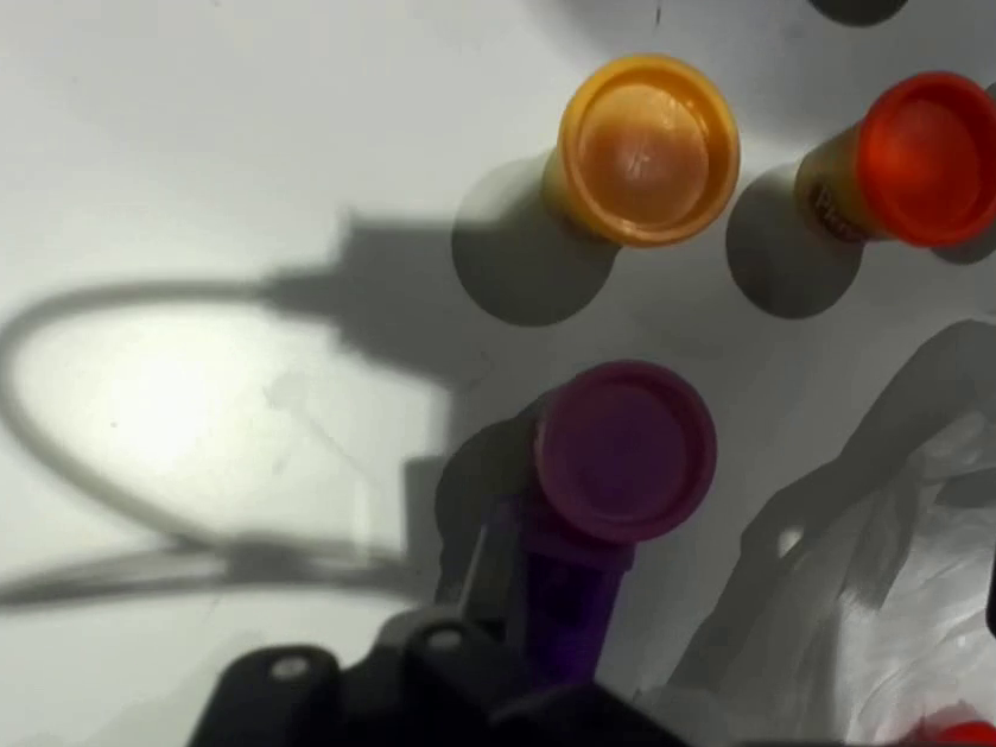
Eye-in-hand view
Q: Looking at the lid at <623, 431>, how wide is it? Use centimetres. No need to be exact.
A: 5
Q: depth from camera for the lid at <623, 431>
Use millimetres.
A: 239
